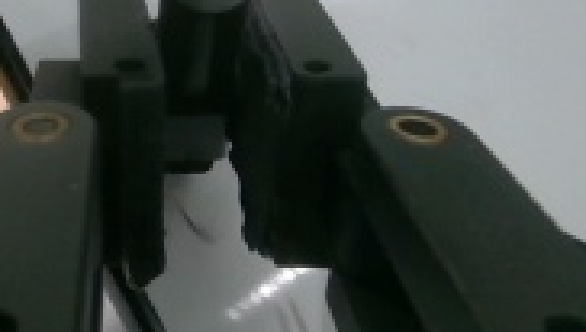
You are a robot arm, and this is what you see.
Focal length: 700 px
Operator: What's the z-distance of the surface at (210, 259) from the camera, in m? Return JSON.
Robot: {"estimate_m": 0.110}
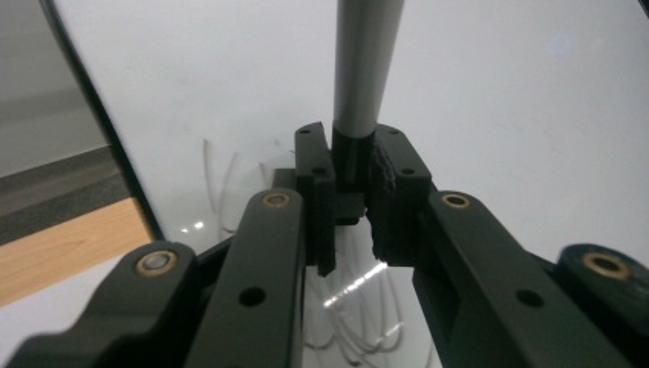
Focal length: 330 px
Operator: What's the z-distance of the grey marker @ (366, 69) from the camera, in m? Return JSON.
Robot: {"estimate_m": 0.076}
